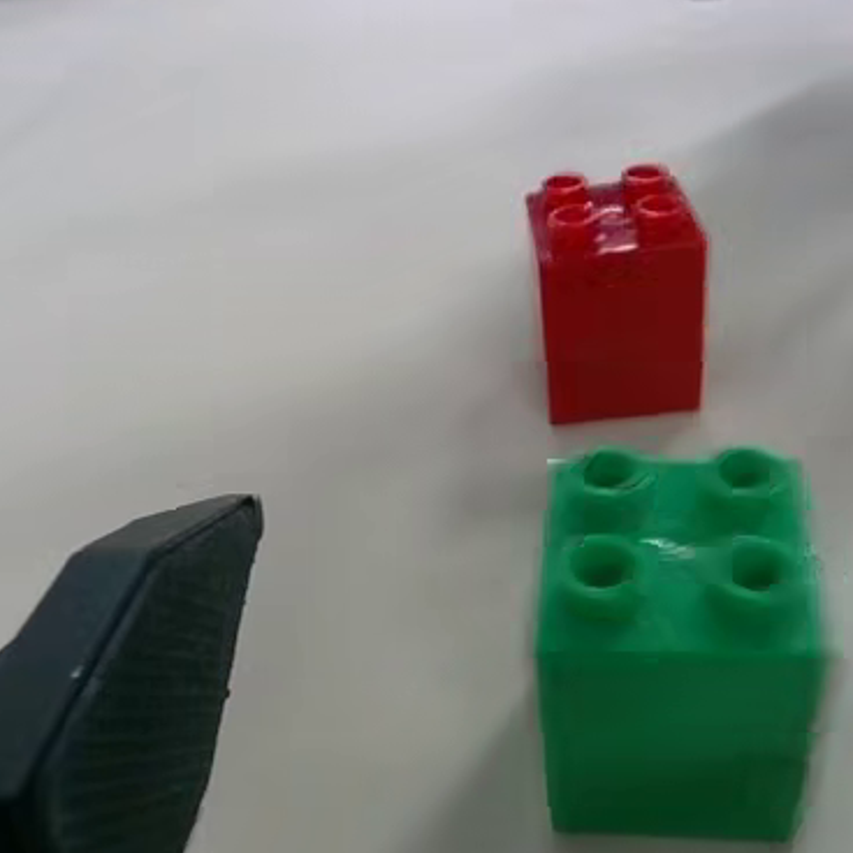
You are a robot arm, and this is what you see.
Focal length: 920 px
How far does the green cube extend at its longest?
49 millimetres

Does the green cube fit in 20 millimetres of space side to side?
no

